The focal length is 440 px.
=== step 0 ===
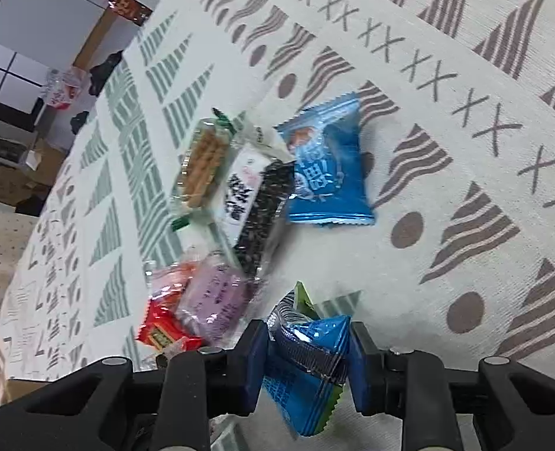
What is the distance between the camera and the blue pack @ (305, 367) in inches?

Around 5.0 inches

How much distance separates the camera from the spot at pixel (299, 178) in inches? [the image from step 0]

Around 7.8 inches

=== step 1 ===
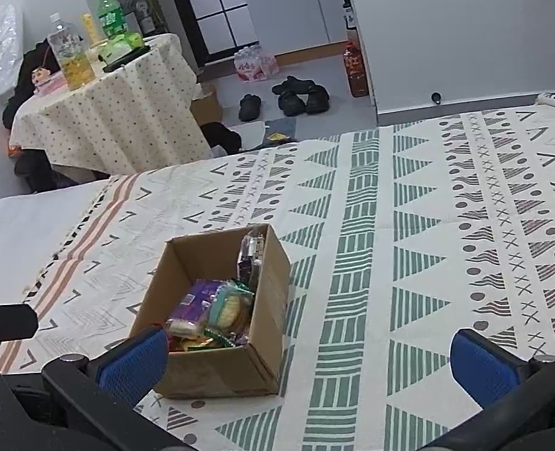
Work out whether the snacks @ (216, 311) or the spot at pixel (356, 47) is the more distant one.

The spot at pixel (356, 47)

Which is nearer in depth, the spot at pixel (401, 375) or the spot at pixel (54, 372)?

The spot at pixel (54, 372)

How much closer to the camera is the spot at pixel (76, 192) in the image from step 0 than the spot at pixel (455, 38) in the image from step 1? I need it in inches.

39.1 inches

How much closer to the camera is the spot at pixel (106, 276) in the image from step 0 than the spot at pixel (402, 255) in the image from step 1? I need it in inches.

7.1 inches

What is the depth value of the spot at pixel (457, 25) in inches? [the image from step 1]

Around 58.9 inches

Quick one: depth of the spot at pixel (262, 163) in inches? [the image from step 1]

Around 36.2 inches

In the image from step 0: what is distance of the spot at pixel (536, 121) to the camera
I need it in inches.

Around 5.8 inches

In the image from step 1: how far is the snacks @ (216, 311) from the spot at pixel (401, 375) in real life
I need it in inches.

Around 8.6 inches

